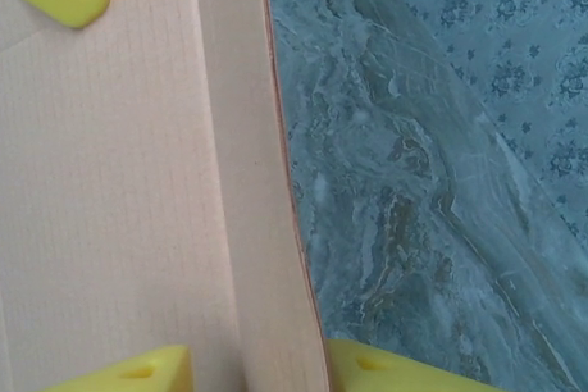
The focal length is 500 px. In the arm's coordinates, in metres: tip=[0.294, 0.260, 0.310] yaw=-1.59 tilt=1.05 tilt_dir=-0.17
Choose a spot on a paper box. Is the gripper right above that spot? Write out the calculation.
Paper box: pixel (65, 204)
Where the gripper would land: (257, 365)
Gap right in the image ≈ -0.045 m
Gap up in the image ≈ 0.049 m
Image right, in the arm's axes = (cos(yaw), sin(yaw)) = (cos(-1.59), sin(-1.59)) = (-0.019, -1.000)
Image up, in the arm's axes = (-sin(yaw), cos(yaw)) = (1.000, -0.019)
Move = gap right × image right + gap up × image up = -0.045 × (-0.019, -1.000) + 0.049 × (1.000, -0.019) = (0.050, 0.044) m
Goal = tip + move = (0.294, 0.260) + (0.050, 0.044) = (0.344, 0.304) m
Distance to move = √(0.050² + 0.044²) = 0.067 m
Lined up (within 0.02 m)? 0.067 ≥ 0.02, so no
